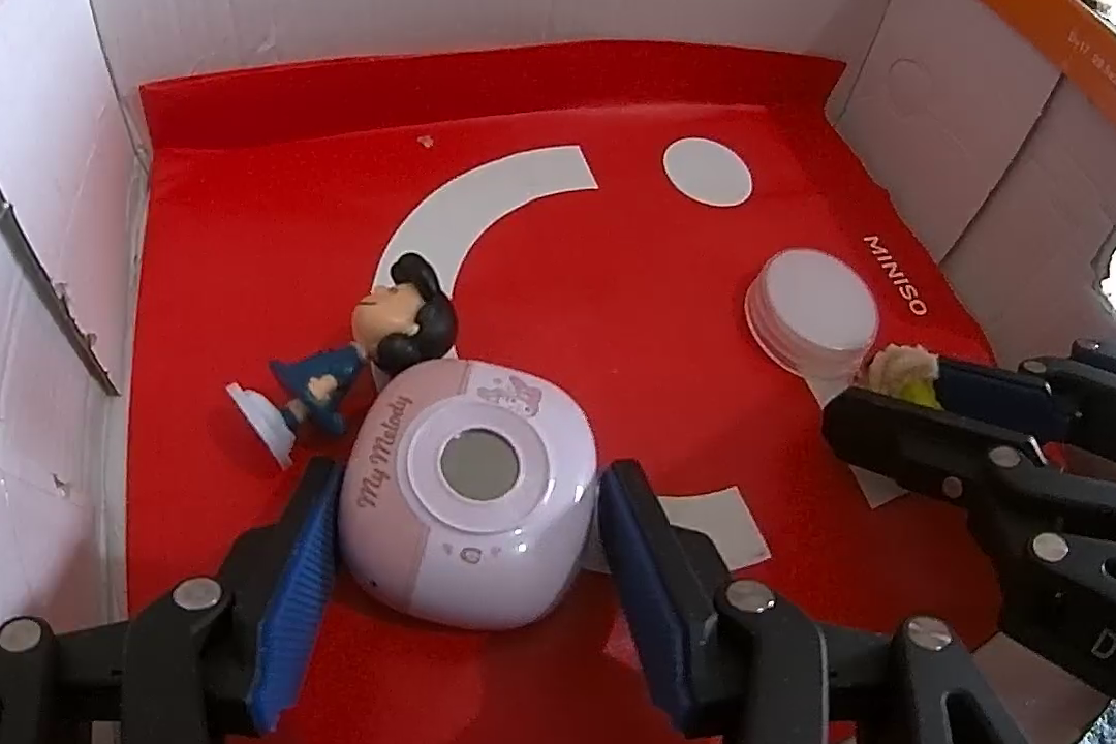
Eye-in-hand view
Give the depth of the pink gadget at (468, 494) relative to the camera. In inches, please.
Looks like 4.0 inches.
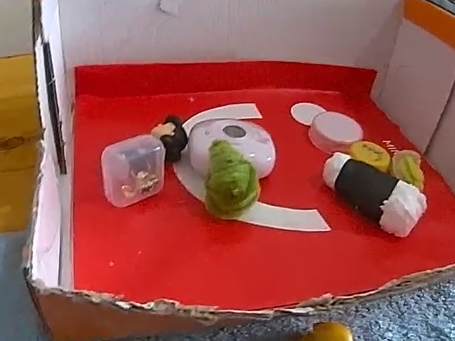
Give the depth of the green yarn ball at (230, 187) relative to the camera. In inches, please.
Looks like 7.8 inches.
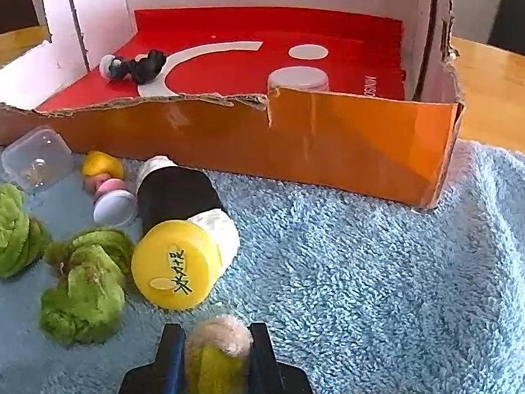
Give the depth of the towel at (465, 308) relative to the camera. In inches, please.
Looks like 4.7 inches.
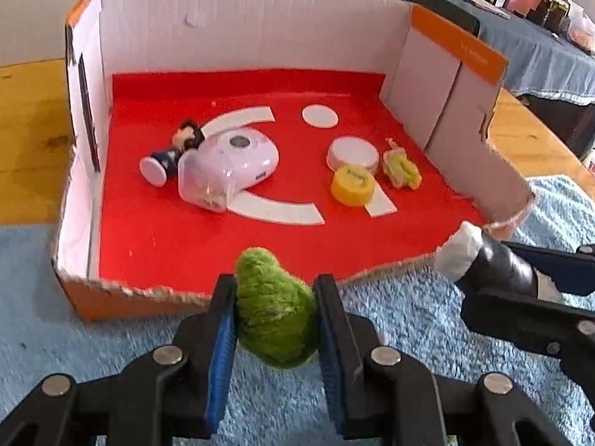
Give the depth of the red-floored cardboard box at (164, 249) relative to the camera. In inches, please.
Looks like 7.9 inches.
